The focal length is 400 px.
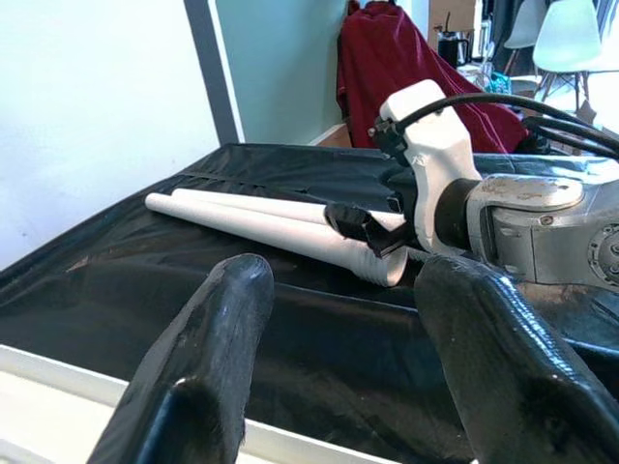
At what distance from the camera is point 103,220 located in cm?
48.1

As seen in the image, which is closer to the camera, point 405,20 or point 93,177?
point 93,177

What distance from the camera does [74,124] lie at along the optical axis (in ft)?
1.744

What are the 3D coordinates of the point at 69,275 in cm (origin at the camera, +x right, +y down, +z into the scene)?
(-23.8, 4.3, 37.9)

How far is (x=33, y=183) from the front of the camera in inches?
19.03

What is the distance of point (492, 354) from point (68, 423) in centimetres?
26.8

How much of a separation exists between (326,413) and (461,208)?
150 millimetres

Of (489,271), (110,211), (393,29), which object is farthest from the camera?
(393,29)

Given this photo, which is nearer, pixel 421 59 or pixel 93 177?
pixel 93 177

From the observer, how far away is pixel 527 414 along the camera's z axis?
0.198 ft

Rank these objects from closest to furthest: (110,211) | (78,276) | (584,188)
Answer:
(584,188) < (78,276) < (110,211)

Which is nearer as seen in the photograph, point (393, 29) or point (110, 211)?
point (110, 211)

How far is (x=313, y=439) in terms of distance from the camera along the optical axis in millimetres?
222

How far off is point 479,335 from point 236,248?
35.9cm

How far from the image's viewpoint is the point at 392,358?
0.260 meters

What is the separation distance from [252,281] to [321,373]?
0.187m

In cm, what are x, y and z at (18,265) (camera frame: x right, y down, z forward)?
(-30.1, 3.4, 39.6)

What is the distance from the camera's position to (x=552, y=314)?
0.940 feet

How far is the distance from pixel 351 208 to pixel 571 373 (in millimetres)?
242

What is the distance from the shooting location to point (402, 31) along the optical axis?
1.039 metres

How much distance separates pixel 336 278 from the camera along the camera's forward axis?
1.141 feet

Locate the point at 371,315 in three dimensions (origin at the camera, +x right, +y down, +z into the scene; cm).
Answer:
(4.2, 6.2, 28.8)
